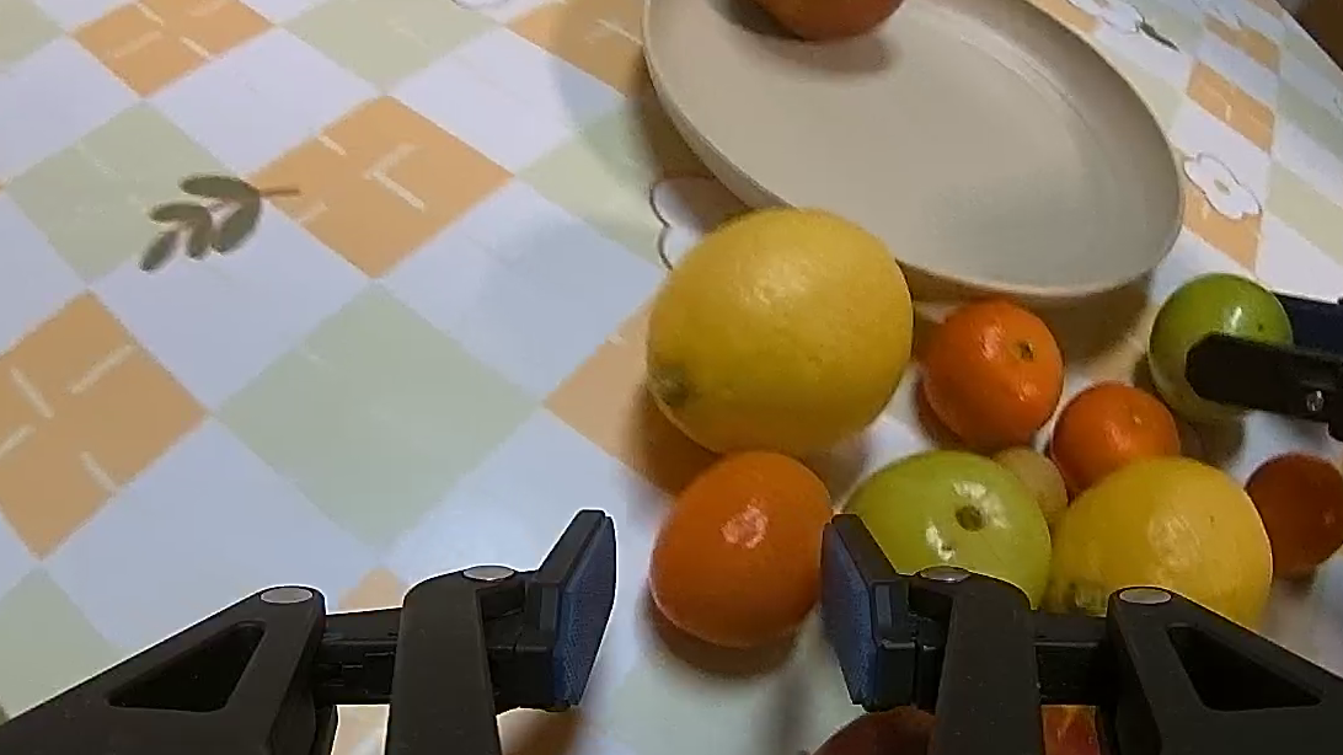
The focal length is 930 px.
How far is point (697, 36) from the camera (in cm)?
30.6
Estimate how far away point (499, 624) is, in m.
0.11
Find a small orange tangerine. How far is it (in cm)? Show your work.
Location: (742, 546)
Edges: (723, 649), (756, 451)
Size in pixels = sqrt((756 - 723)^2 + (649 - 451)^2) = 201 px
Real size ≈ 4.0 cm
Depth = focal length * real size / size in pixels = 930 * 4.0 / 201 = 18.5 cm
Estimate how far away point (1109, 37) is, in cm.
42.3
